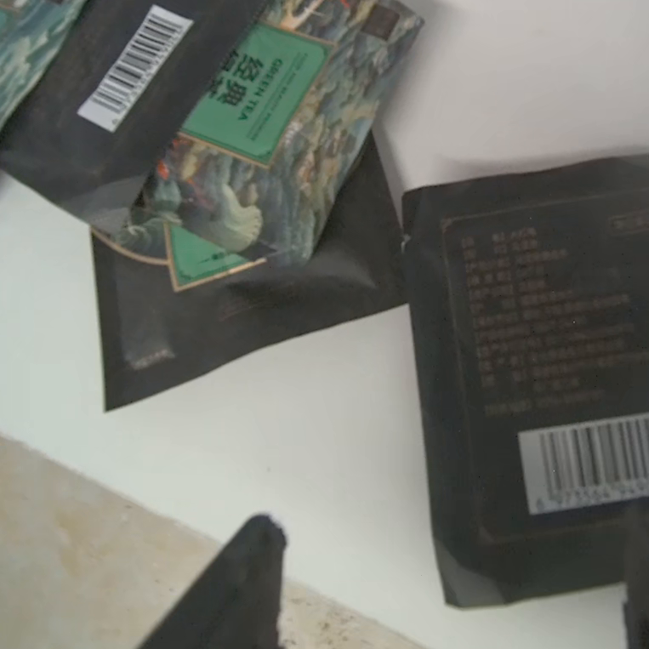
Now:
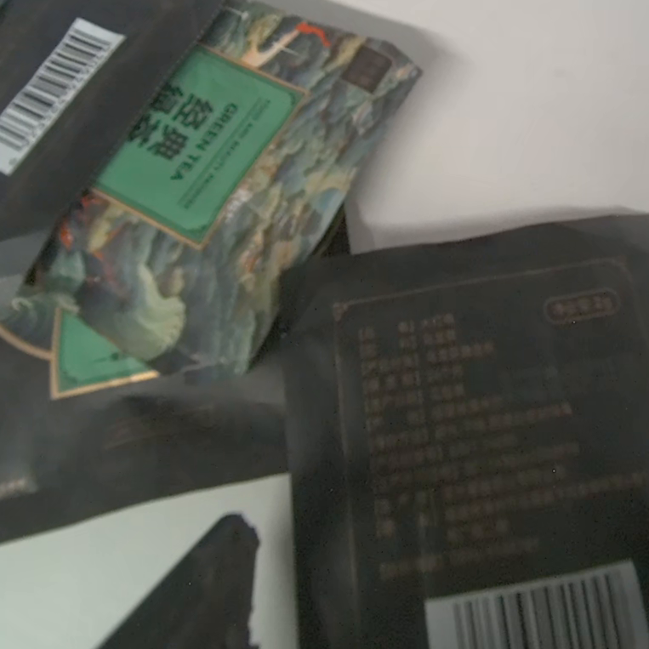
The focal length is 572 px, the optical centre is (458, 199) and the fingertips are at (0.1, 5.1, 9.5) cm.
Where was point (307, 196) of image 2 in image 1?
[344, 124]
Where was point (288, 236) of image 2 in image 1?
[332, 155]
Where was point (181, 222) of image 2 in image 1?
[250, 150]
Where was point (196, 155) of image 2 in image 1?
[255, 100]
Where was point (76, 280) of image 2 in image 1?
[176, 202]
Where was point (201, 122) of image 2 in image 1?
[255, 75]
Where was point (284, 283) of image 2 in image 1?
[333, 189]
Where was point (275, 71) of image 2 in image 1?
[308, 30]
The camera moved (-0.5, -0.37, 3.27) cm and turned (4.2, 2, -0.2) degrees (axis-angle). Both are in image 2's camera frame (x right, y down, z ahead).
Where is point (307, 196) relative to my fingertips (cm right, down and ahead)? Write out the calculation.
In image 1: (344, 124)
Lens distortion: small, but non-square pixels can throw off triangulation
Depth ≈ 11.4 cm
Right of the camera = (x − centre x) × depth ÷ focal length = (307 − 458) × 11.4 ÷ 572 = -3.0 cm
Down from the camera = (y − centre y) × depth ÷ focal length = (196 − 199) × 11.4 ÷ 572 = -0.1 cm
From the fingertips = (right, down, depth) − fingertips = (-3.0, -0.1, 11.4) − (0.1, 5.1, 9.5) = (-3.1, -5.2, 1.9) cm
Between the fingers? no
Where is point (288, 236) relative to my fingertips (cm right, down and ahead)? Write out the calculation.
In image 1: (332, 155)
Lens distortion: small, but non-square pixels can throw off triangulation
Depth ≈ 11.2 cm
Right of the camera = (x − centre x) × depth ÷ focal length = (288 − 458) × 11.2 ÷ 572 = -3.3 cm
Down from the camera = (y − centre y) × depth ÷ focal length = (236 − 199) × 11.2 ÷ 572 = 0.7 cm
From the fingertips = (right, down, depth) − fingertips = (-3.3, 0.7, 11.2) − (0.1, 5.1, 9.5) = (-3.4, -4.4, 1.7) cm
Between the fingers? no
